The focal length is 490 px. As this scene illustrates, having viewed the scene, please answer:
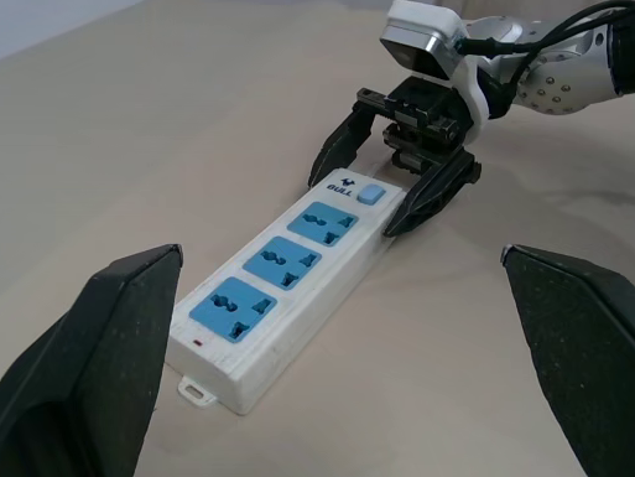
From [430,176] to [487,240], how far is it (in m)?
0.07

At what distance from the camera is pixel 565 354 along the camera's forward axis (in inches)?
3.30

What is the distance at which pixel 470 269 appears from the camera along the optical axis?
33.2 centimetres

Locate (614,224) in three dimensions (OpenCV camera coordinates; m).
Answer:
(0.217, -0.010, 0.364)

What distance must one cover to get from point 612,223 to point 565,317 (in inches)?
13.10

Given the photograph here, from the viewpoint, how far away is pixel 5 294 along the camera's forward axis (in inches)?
12.93

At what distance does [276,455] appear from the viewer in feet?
0.78

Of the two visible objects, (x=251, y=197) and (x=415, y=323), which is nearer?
(x=415, y=323)

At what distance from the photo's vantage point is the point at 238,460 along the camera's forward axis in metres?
0.24

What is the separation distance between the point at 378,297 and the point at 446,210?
10.9 centimetres

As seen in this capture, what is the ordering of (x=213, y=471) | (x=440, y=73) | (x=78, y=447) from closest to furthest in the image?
(x=78, y=447)
(x=213, y=471)
(x=440, y=73)

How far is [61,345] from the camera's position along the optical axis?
0.206 feet

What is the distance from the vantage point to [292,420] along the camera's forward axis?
0.25m

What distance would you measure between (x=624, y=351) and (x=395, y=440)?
0.633ft

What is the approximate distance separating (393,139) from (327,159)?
2.05 inches

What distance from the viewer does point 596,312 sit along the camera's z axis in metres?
0.07

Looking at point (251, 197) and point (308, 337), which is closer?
point (308, 337)

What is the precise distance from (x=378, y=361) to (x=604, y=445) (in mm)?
208

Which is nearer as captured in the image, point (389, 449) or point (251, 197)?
point (389, 449)

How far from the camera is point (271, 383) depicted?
0.27 meters

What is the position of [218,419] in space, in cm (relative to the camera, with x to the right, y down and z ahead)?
(-5.2, 9.4, 25.3)

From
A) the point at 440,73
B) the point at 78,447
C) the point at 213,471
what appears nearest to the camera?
the point at 78,447

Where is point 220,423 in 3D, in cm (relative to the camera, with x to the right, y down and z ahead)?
(-5.0, 9.6, 25.2)
